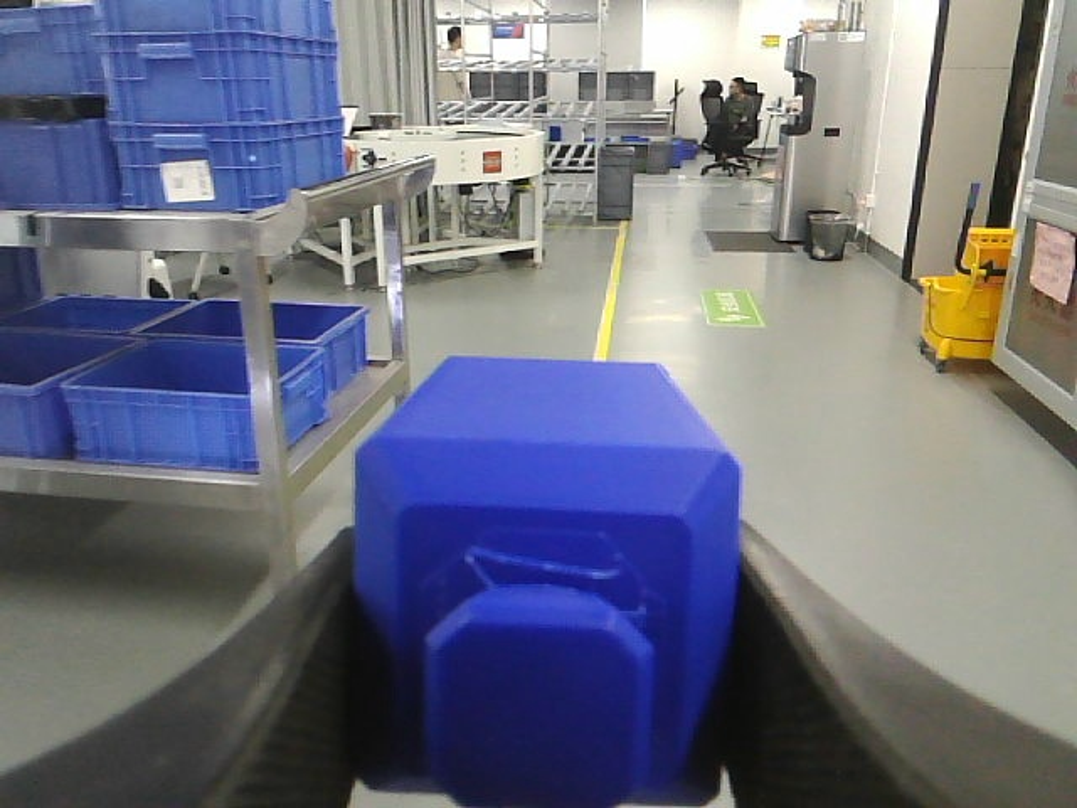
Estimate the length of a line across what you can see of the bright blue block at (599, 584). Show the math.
True size ≈ 4.5 cm
Endpoints: (354, 579), (738, 587)
Apparent size = √((738 - 354)² + (587 - 579)²) = 384 px
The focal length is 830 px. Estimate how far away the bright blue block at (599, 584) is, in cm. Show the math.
Depth = focal length · true size / apparent size = 830 · 4.5 / 384 = 9.7 cm
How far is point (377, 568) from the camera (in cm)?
9.5
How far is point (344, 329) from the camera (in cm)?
201.0
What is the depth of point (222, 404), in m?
1.60
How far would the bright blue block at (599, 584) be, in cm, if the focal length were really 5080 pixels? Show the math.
Depth = focal length · true size / apparent size = 5080 · 4.5 / 384 = 59.5 cm
